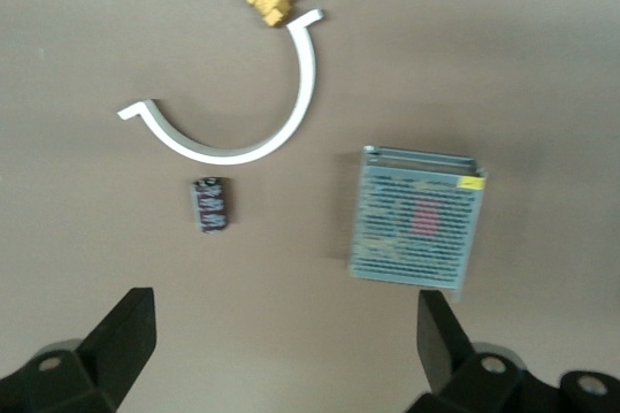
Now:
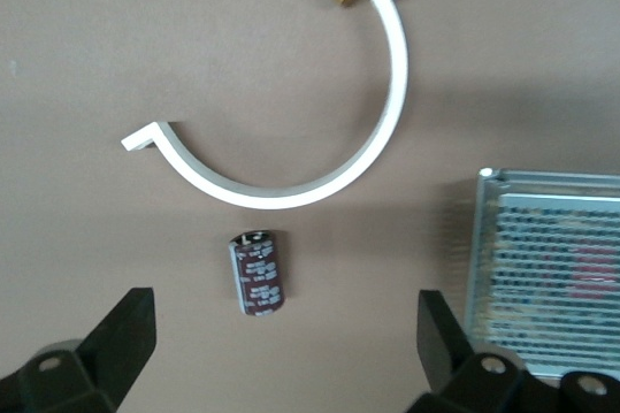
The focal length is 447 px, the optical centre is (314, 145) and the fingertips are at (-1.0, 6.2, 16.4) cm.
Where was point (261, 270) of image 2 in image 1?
[212, 204]
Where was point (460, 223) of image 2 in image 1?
[350, 181]
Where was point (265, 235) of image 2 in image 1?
[216, 181]
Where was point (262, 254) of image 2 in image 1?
[213, 194]
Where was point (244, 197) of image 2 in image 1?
[203, 155]
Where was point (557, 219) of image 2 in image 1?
[408, 184]
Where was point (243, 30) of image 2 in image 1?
[203, 39]
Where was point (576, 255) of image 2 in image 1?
[419, 208]
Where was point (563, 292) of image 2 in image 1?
[409, 231]
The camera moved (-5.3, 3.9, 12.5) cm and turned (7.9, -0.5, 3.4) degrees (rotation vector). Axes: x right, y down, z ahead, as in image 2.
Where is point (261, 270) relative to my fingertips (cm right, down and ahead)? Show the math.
In image 1: (212, 204)
Lens distortion: small
With the camera's turn undone = (212, 204) rotated by (-7.9, 0.5, -3.4) degrees = (219, 274)
Disparity in x = 219 − 261 = -42 px
Pixels from centre = 219 − 314 = -95 px
Depth = (focal length × move right − pixels from centre × move ahead) / disparity = (447 × (-5.3) − (-95) × 12.5) / (-42) = (-2369.1 − (-1187.5)) / (-42) = -1181.6 / (-42) = 28.1 cm
Right of the camera = (x − centre x) × depth / focal length = (261 − 314) × 28.1 / 447 = -3.3 cm
Down from the camera = (y − centre y) × depth / focal length = (270 − 145) × 28.1 / 447 = 7.9 cm
From the fingertips = (right, down, depth) − fingertips = (-3.3, 7.9, 28.1) − (-1.0, 6.2, 16.4) = (-2.3, 1.7, 11.7) cm
If I closed now, would that point be between the fingertips? no
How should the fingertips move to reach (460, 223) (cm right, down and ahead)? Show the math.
In image 1: (350, 181)
Lens distortion: small
With the camera's turn undone = (350, 181) rotated by (-7.9, 0.5, -3.4) degrees = (359, 242)
Disparity in x = 359 − 460 = -101 px
Pixels from centre = 359 − 314 = 45 px
Depth = (focal length × move right − pixels from centre × move ahead) / disparity = (447 × (-5.3) − 45 × 12.5) / (-101) = (-2369.1 − 562.5) / (-101) = -2931.6 / (-101) = 29.0 cm
Right of the camera = (x − centre x) × depth / focal length = (460 − 314) × 29.0 / 447 = 9.5 cm
Down from the camera = (y − centre y) × depth / focal length = (223 − 145) × 29.0 / 447 = 5.1 cm
From the fingertips = (right, down, depth) − fingertips = (9.5, 5.1, 29.0) − (-1.0, 6.2, 16.4) = (10.5, -1.1, 12.6) cm
If I closed now, would that point be between the fingertips? no
